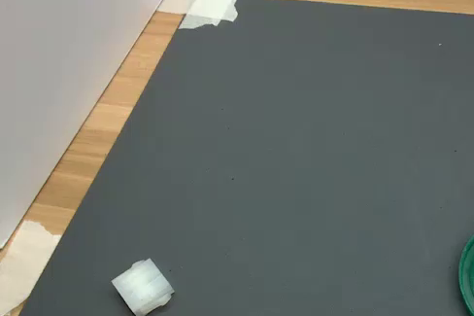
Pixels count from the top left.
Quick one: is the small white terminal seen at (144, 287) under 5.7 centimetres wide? yes
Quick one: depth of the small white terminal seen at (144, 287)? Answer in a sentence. The camera sees the small white terminal seen at (144, 287) at a depth of 0.330 metres.
